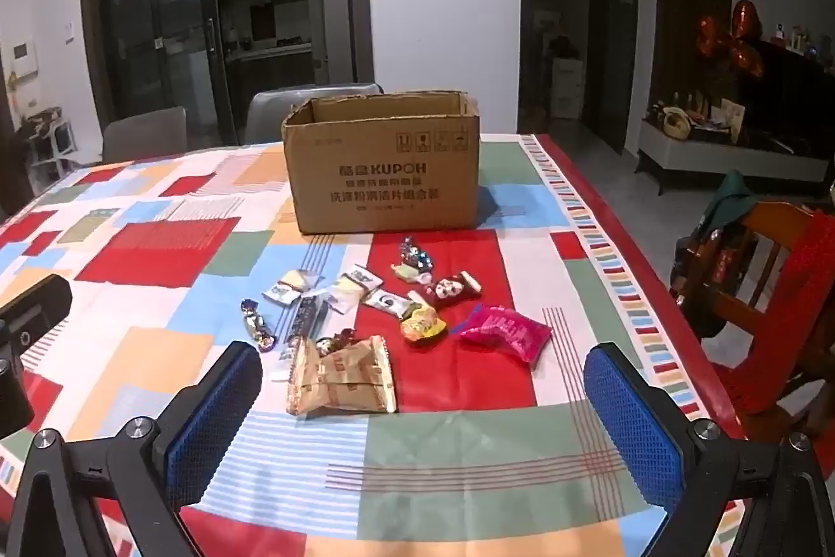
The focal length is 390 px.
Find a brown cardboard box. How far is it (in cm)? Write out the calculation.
Pixel: (393, 160)
Edges: (287, 167), (478, 157)
Span in the image = √((478 - 287)² + (167 - 157)²) = 191 px
True span ≈ 23.0 cm
Depth = focal length · true span / span in the image = 390 · 23.0 / 191 = 47.0 cm
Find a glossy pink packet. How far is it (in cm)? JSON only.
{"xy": [503, 327], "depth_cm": 32.3}
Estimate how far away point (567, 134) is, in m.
3.162
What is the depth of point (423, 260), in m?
0.436
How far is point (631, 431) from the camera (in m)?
0.075
